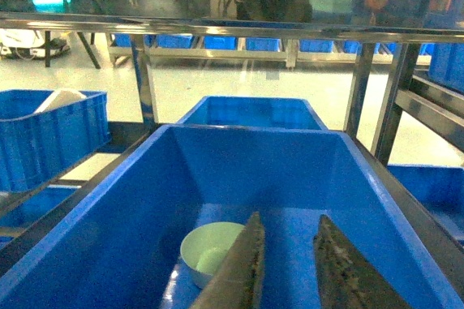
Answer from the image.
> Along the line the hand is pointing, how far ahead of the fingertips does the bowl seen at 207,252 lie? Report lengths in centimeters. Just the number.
28.7
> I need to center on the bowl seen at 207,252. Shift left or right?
left
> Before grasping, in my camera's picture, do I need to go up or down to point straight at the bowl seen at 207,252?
down
